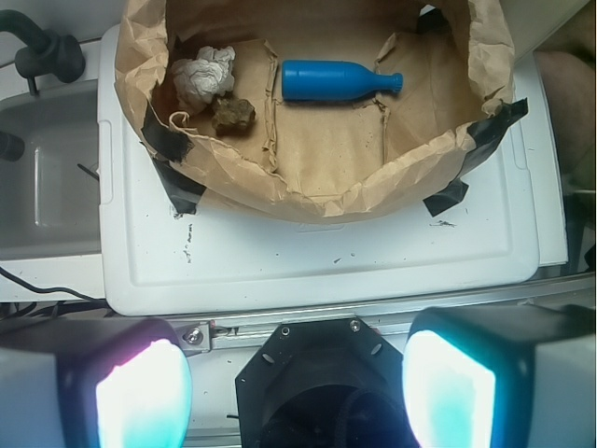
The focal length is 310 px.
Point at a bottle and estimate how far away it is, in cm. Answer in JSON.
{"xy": [340, 80], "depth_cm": 26.6}
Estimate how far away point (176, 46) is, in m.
0.27
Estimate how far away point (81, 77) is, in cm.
30.2
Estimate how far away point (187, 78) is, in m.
0.24
